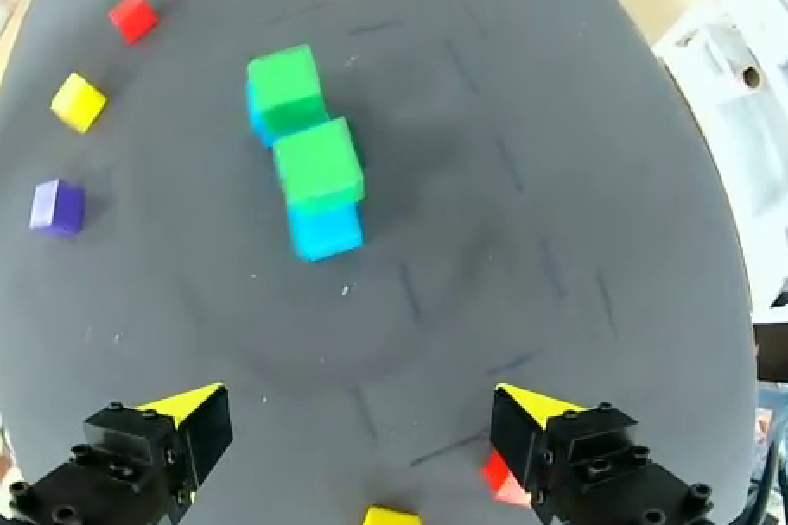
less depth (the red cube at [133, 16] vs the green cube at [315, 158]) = green cube
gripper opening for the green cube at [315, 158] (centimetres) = 3.2
